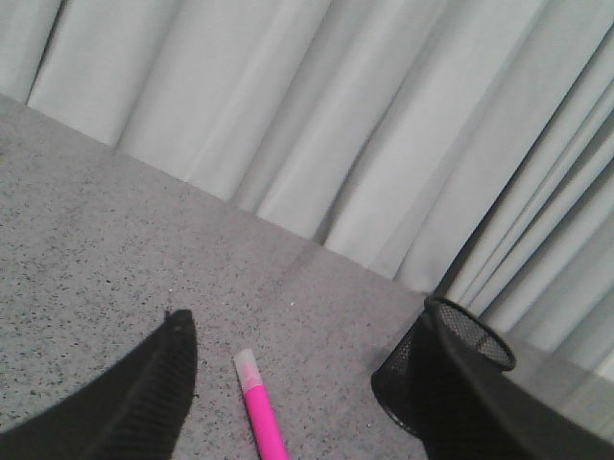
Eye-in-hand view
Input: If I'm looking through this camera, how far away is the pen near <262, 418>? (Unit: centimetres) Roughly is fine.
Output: 31 centimetres
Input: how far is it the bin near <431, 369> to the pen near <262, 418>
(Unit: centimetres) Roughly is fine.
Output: 23 centimetres
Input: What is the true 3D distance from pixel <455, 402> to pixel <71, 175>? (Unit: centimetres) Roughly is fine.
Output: 47 centimetres
